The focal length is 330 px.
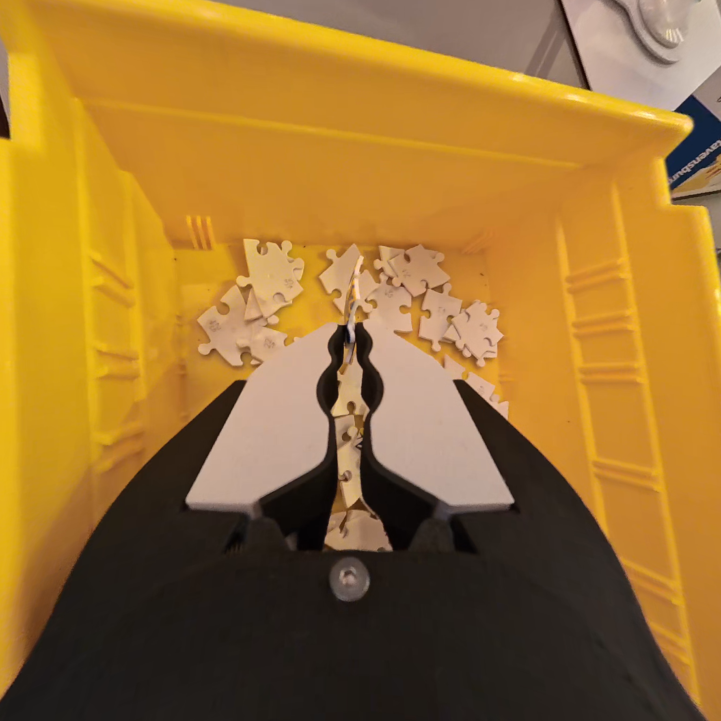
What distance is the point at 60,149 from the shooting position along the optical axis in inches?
2.82

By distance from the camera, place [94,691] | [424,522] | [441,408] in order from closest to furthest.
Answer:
[94,691]
[424,522]
[441,408]

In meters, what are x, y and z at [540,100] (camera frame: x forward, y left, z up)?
(0.104, -0.057, 0.084)

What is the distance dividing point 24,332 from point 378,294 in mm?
149

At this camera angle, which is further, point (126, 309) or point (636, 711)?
point (126, 309)

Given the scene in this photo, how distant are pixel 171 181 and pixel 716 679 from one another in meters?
0.281

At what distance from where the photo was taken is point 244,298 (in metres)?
0.160

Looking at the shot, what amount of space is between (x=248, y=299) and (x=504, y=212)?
5.55 inches

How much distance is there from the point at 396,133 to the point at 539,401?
15.8 cm

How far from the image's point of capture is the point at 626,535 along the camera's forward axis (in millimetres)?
159

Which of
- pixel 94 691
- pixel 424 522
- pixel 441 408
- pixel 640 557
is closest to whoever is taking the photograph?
pixel 94 691

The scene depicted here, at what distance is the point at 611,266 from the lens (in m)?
0.151

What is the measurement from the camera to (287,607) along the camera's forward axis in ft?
0.153

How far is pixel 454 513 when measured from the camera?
2.49 inches

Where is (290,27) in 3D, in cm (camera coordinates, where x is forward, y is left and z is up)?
(7.5, 1.7, 8.0)

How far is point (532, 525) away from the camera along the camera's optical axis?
6.1 cm

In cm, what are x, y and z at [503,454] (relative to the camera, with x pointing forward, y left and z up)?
(7.4, -3.1, -2.1)

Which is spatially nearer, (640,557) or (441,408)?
(441,408)

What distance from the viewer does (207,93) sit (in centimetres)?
8.4

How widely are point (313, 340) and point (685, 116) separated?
0.163 meters

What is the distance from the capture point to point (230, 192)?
12.4cm

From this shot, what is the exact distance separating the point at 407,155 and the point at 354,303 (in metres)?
0.058

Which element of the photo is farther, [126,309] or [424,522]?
[126,309]
